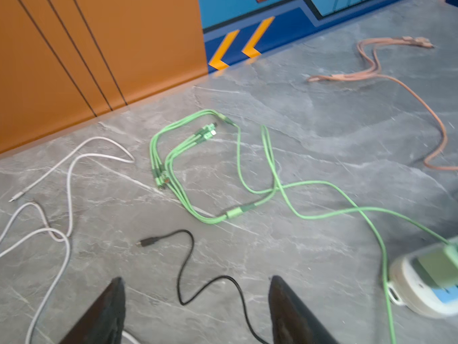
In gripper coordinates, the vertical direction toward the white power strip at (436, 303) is down.
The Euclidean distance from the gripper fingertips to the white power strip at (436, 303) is 25.3 cm.
